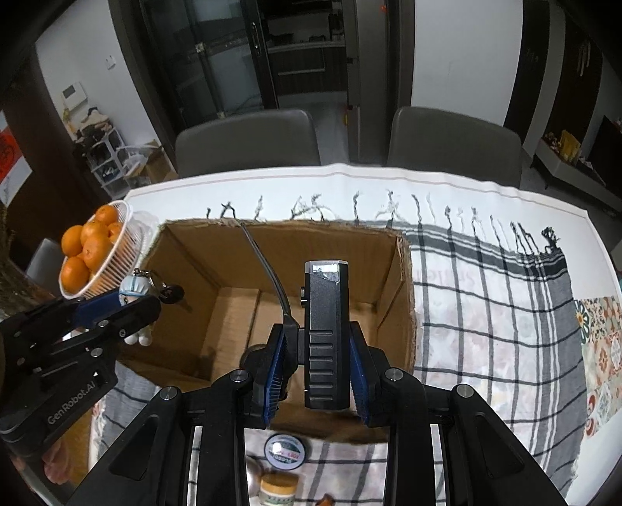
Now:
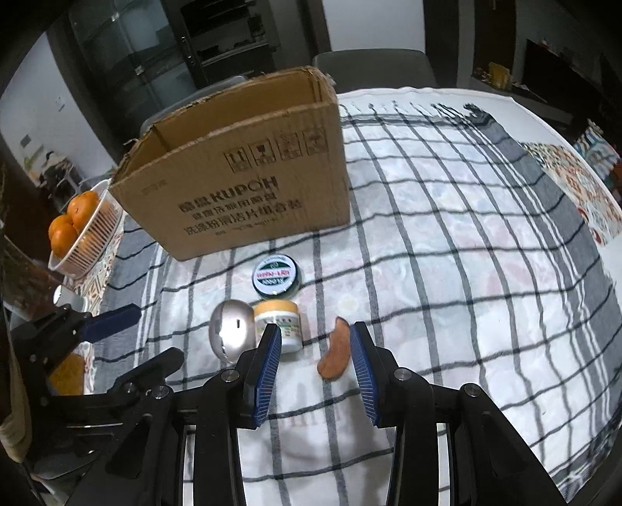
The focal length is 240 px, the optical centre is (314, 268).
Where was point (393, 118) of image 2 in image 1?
[467, 245]
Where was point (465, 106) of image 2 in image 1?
[543, 231]
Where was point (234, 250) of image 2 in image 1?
hidden
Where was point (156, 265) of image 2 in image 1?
hidden
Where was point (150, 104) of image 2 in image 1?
[205, 86]
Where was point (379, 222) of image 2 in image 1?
hidden
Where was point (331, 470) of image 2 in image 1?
out of view
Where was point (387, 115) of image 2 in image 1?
[462, 237]
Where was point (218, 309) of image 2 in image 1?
hidden
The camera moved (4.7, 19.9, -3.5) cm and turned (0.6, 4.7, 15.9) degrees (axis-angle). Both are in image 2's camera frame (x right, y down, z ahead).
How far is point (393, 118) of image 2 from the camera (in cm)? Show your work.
In image 1: (467, 245)
Lens distortion: too large to triangulate
Depth ≈ 38.8 cm
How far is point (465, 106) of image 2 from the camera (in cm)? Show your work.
In image 1: (543, 231)
Lens distortion: too large to triangulate
Depth ≈ 40.4 cm
